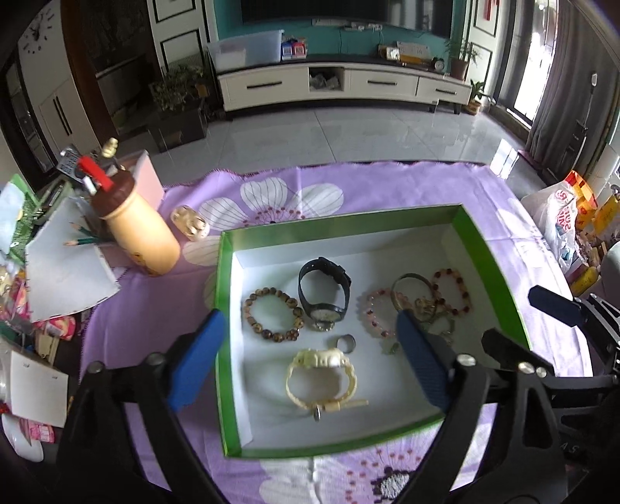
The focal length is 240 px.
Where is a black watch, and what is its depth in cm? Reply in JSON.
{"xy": [326, 314], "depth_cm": 22.6}
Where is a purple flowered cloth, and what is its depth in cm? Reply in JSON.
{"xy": [143, 319], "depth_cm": 24.1}
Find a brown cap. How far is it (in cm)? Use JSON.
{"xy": [119, 191], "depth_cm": 18.6}
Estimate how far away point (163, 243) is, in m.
0.266
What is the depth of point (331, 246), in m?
0.271
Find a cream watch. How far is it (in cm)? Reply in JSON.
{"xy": [310, 359], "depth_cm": 18.4}
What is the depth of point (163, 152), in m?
1.346
